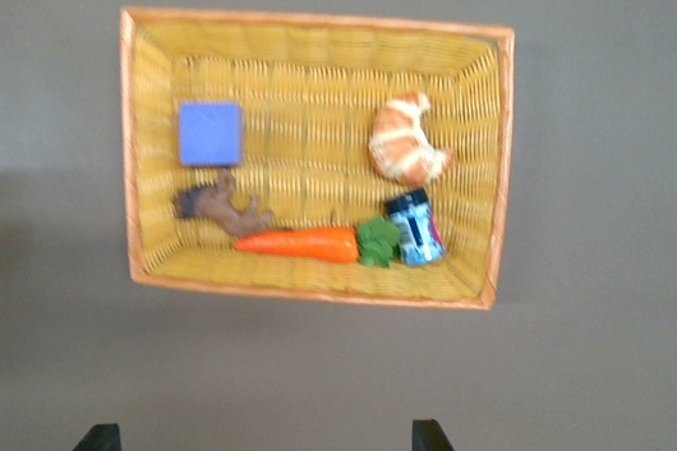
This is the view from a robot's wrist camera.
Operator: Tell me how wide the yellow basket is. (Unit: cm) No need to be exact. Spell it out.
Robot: Forty centimetres
